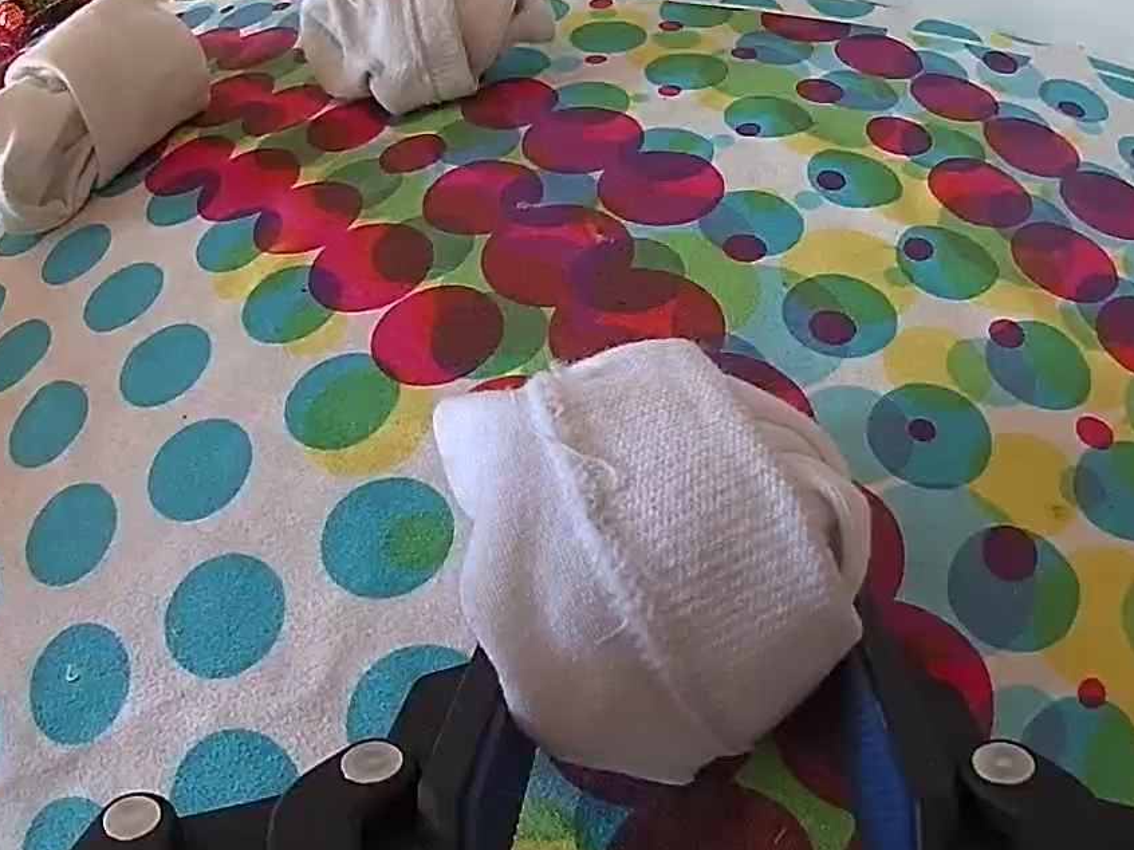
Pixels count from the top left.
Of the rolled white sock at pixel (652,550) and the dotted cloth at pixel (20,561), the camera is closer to the rolled white sock.
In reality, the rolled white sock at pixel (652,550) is 1.9 in wide.
